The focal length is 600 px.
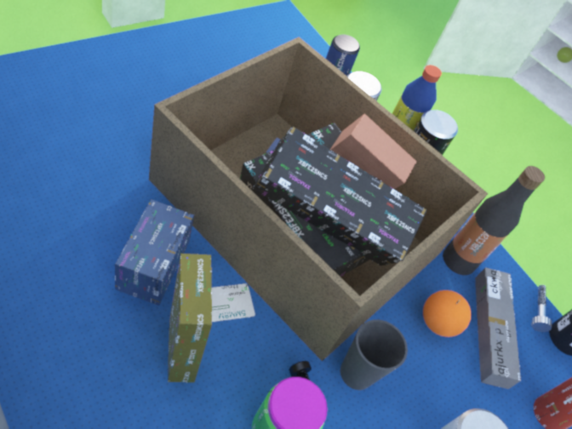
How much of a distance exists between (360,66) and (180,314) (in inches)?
77.17

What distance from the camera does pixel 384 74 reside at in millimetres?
2443

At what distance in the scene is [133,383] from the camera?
0.780 meters

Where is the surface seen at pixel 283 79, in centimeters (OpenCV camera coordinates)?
(-0.5, -23.5, 104.9)

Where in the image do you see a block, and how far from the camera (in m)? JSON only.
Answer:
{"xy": [374, 152], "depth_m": 0.868}

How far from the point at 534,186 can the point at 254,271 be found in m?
0.410

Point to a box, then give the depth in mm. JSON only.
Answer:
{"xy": [496, 329], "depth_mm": 917}

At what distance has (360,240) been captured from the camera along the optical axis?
789mm

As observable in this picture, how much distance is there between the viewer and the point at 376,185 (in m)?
0.789

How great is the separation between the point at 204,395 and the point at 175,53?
67.7cm

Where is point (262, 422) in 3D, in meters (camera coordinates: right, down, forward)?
(-0.028, 0.249, 0.719)

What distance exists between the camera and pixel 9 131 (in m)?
0.968

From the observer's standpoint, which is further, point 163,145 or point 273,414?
point 163,145

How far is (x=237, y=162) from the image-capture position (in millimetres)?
1037

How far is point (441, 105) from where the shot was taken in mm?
2408

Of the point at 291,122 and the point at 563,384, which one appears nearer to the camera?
the point at 563,384

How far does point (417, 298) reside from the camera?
0.962 m

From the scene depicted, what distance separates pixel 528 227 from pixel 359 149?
1.460 m

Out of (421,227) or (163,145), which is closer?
(163,145)
